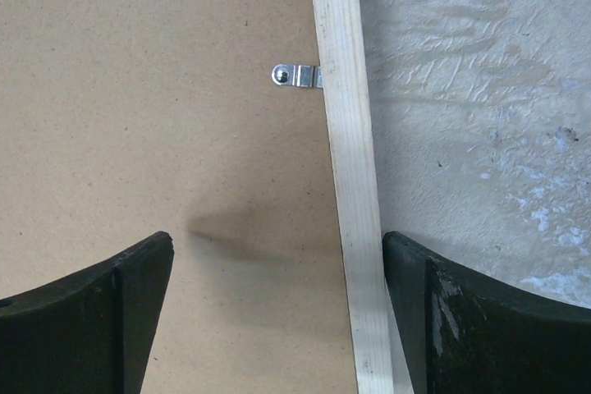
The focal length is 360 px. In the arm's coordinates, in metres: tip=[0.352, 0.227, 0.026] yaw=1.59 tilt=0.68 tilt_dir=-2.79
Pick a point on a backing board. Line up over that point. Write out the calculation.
Backing board: at (130, 123)
Where the gripper would land: (284, 228)
Gap right in the picture: about -0.073 m
Gap up in the picture: about 0.046 m
Picture right, in the arm's axes = (cos(yaw), sin(yaw)) = (cos(1.59), sin(1.59)) = (-0.019, 1.000)
Picture up, in the arm's axes = (-sin(yaw), cos(yaw)) = (-1.000, -0.019)
Move = gap right * picture right + gap up * picture up = -0.073 * (-0.019, 1.000) + 0.046 * (-1.000, -0.019) = (-0.045, -0.074) m
Goal = tip + move = (0.352, 0.227) + (-0.045, -0.074) = (0.307, 0.153) m
Length of the move = sqrt((-0.045)^2 + (-0.074)^2) = 0.087 m
Lined up already (within 0.02 m)? 0.087 >= 0.02, so no
